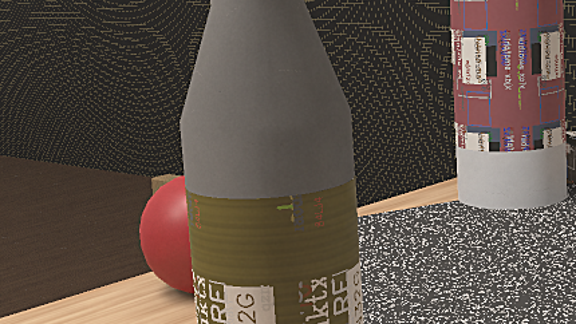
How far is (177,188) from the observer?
684 millimetres

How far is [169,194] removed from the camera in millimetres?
681

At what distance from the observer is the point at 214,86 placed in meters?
0.41

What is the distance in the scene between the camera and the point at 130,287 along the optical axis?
2.379 feet

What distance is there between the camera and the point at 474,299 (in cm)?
65.1

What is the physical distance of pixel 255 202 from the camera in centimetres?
40.7

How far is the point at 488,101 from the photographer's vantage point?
2.727 ft

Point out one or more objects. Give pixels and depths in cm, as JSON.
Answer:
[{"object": "bottle", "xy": [271, 206], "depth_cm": 40.7}]

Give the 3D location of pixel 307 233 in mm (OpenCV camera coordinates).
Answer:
(6, 24, 411)

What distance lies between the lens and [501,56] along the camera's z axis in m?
0.82
